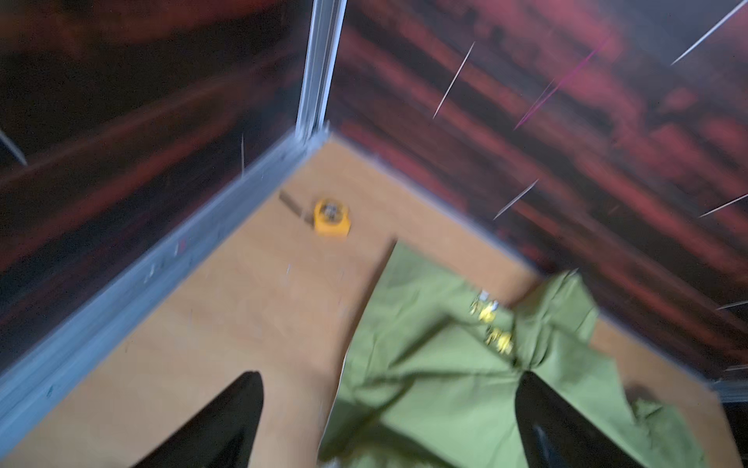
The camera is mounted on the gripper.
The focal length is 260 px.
TCP lateral offset to the yellow tape measure seen at (331, 217)	Left by 9 centimetres
the yellow tape measure seen at (331, 217) along-axis distance ahead of gripper	35 centimetres
